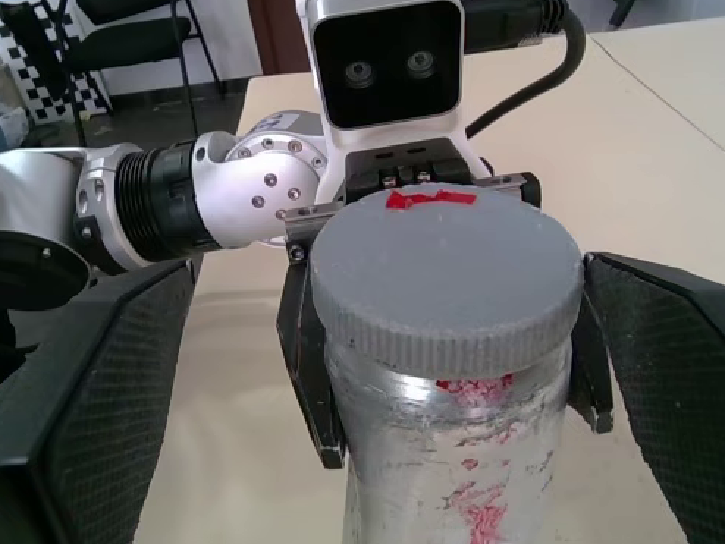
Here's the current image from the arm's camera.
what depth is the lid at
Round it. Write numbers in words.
four inches
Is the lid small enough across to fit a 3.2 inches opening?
yes
